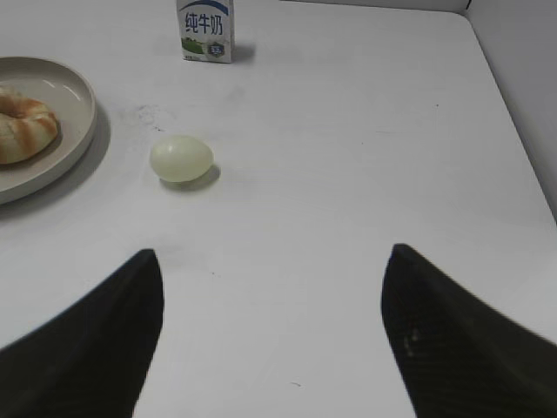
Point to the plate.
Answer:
(74, 144)

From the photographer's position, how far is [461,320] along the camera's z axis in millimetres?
81

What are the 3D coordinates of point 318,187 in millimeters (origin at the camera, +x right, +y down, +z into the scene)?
(37, -5, 418)

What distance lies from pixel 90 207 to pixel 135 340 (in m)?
0.329

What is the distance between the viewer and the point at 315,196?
41.1cm

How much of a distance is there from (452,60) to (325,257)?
0.341 meters

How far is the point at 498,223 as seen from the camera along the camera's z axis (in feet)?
1.286

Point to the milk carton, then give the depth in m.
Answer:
(206, 29), 0.513 m

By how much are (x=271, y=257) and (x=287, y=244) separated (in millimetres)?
19

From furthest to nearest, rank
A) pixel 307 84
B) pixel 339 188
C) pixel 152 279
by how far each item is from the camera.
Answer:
pixel 307 84 > pixel 339 188 > pixel 152 279

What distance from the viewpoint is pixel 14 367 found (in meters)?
0.068

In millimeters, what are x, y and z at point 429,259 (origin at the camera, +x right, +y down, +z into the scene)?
(128, 57, 368)

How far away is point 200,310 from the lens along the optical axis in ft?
1.110

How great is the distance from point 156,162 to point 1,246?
148mm

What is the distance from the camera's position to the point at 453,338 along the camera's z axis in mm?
80

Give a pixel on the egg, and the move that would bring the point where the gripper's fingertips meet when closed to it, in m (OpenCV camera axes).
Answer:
(181,158), offset (-0.084, -0.055, 0.248)

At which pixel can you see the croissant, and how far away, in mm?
(22,131), 398 mm

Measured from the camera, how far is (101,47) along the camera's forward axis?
56.3 cm

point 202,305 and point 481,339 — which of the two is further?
point 202,305

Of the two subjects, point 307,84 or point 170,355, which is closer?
point 170,355

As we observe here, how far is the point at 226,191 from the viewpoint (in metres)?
0.415
